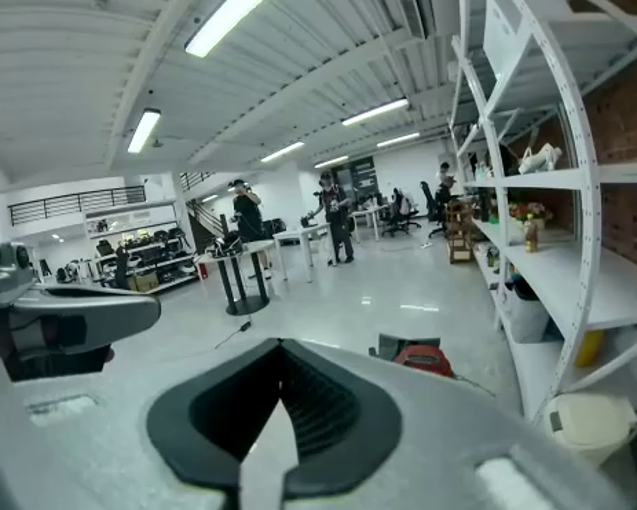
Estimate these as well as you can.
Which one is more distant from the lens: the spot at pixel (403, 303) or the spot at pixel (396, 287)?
spot at pixel (396, 287)
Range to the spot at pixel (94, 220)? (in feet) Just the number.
7.5
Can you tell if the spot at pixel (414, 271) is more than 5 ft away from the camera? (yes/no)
Yes
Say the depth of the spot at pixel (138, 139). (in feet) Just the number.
6.1
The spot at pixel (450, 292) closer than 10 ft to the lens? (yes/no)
Yes
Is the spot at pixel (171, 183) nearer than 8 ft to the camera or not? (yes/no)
No
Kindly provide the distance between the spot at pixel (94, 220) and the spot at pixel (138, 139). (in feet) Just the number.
5.9
